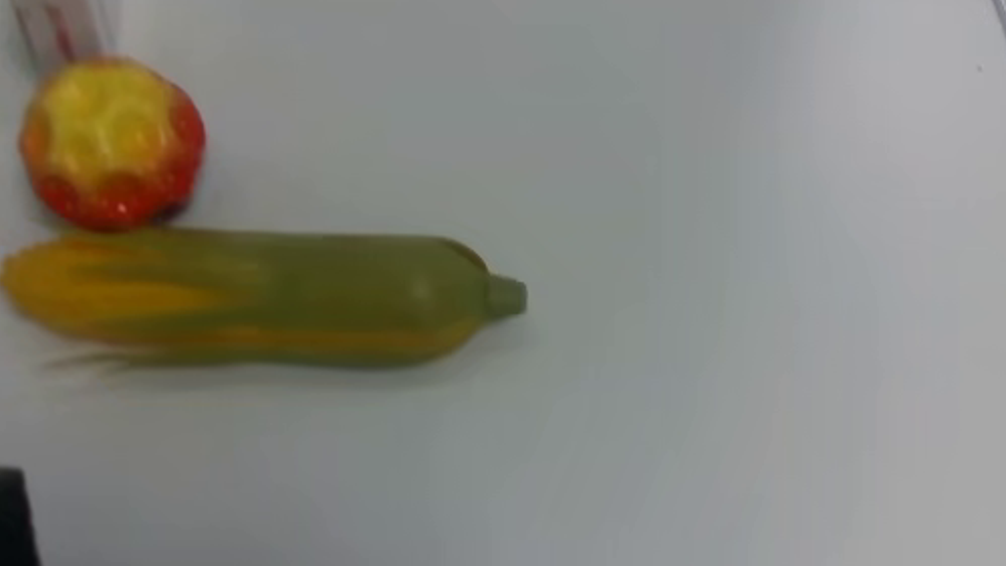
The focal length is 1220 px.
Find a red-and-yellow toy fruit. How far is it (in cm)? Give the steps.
Pixel: (115, 137)
Endpoints: (111, 59), (111, 228)
Span in pixels = 228 - 59 = 169 px
Real span: about 6.5 cm
Distance = focal length * real span / span in pixels = 1220 * 6.5 / 169 = 46.9 cm
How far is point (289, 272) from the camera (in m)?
0.450
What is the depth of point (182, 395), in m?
0.473
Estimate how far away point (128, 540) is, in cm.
44.8
